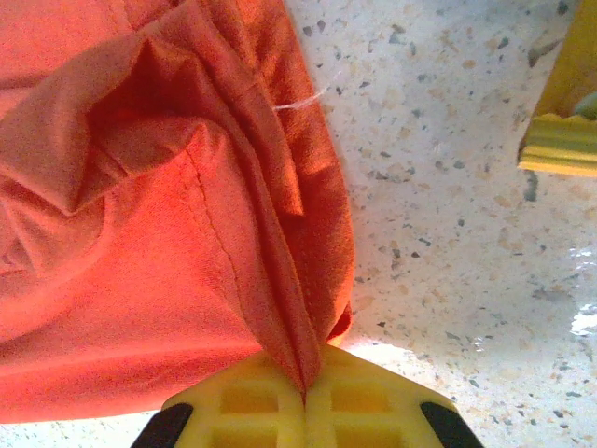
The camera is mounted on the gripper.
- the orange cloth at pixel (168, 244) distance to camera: 106 mm
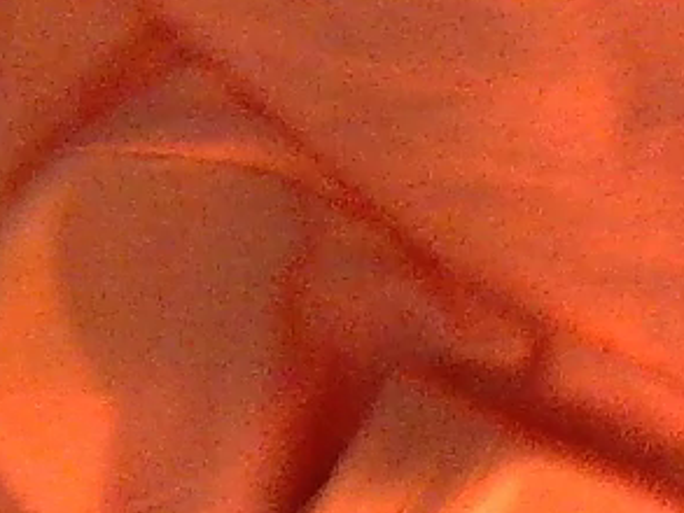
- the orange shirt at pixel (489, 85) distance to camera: 156 mm
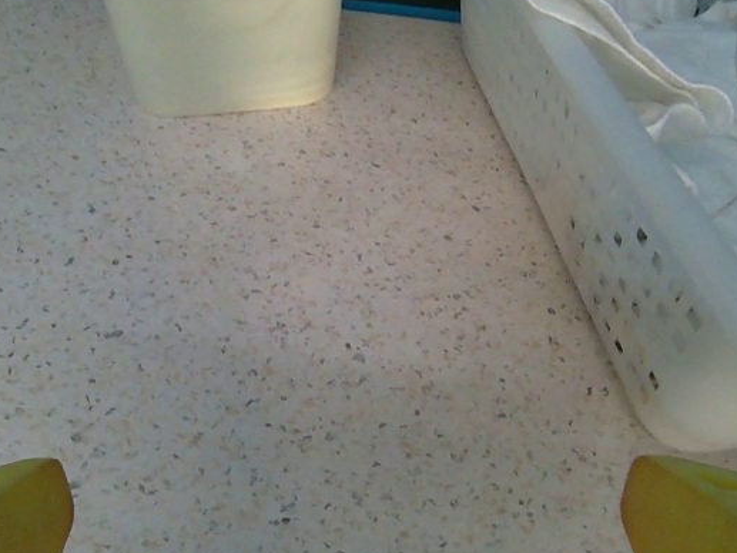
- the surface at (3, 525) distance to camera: 74 mm
